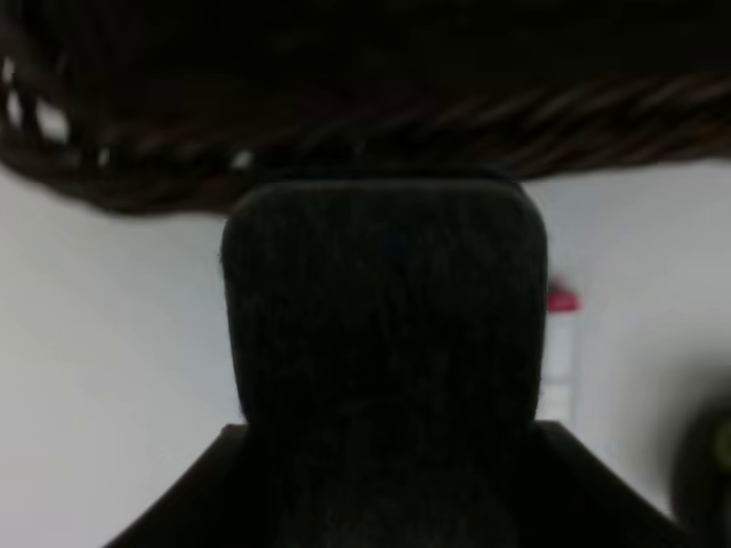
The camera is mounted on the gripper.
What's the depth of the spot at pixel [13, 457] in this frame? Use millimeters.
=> 218 millimeters
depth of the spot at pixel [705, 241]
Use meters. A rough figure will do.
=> 0.24 meters
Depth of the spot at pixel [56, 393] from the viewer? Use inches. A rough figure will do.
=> 8 inches
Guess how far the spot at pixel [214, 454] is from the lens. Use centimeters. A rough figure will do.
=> 11 centimeters
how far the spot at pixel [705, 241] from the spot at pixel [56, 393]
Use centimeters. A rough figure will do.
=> 22 centimeters
